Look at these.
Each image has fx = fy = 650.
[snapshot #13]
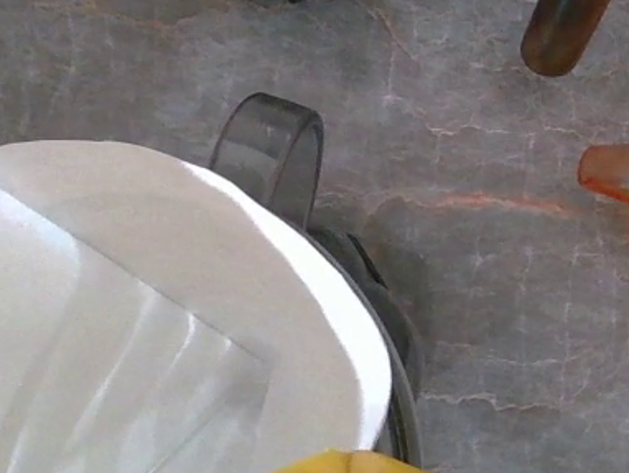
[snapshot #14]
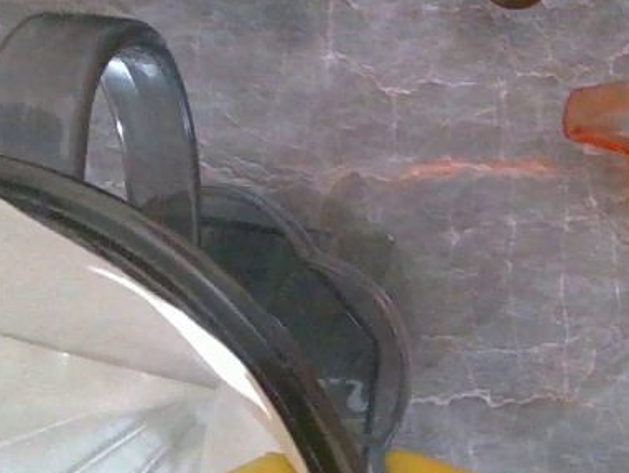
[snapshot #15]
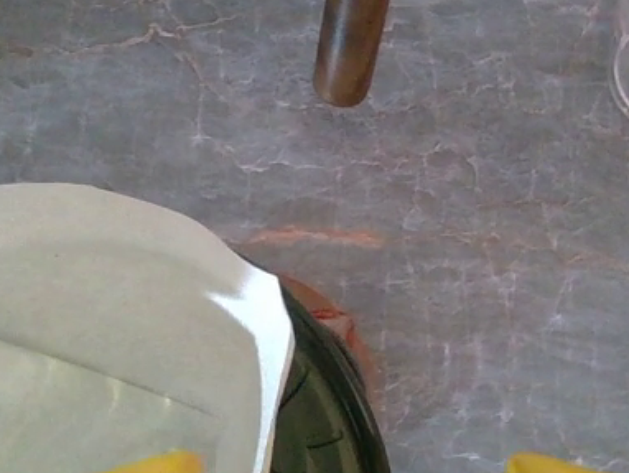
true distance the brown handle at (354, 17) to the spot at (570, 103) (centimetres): 11.7
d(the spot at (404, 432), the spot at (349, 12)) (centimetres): 16.4
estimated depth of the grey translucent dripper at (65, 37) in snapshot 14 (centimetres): 8.8
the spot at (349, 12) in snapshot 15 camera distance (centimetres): 21.1
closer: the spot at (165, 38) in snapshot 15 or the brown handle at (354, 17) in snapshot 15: brown handle at (354, 17) in snapshot 15
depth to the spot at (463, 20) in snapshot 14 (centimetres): 22.5
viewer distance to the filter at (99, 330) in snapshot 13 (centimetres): 14.2
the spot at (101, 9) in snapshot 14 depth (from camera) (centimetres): 25.1
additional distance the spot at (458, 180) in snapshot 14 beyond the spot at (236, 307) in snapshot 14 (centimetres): 16.0
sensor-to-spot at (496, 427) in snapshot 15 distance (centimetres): 26.0
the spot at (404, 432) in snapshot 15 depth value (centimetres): 26.2
